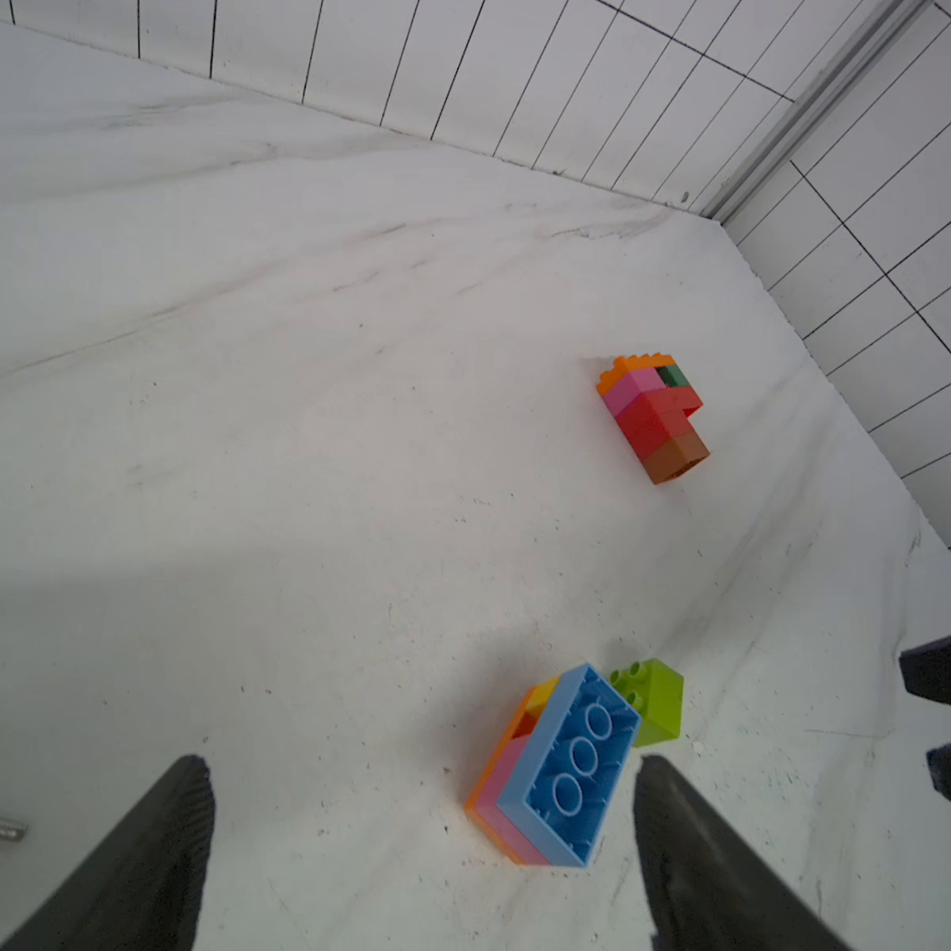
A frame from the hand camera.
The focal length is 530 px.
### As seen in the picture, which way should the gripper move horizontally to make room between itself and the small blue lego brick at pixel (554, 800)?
Left

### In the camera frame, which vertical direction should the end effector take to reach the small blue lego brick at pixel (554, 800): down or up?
Down

